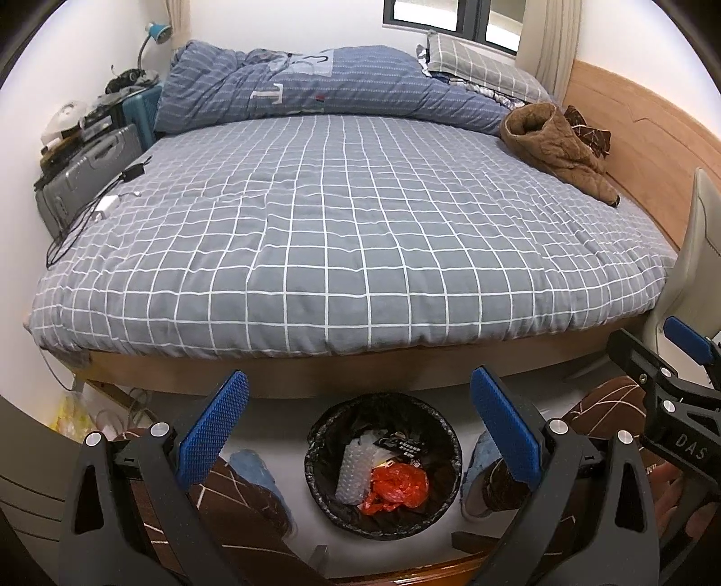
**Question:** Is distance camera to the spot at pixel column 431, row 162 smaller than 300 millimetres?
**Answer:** no

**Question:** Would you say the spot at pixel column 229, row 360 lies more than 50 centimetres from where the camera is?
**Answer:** no

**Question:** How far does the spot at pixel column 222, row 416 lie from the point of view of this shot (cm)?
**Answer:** about 8.7 centimetres

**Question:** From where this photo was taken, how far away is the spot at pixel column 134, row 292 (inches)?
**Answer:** about 11.5 inches

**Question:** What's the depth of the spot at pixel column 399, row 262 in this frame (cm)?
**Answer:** about 35.1 centimetres

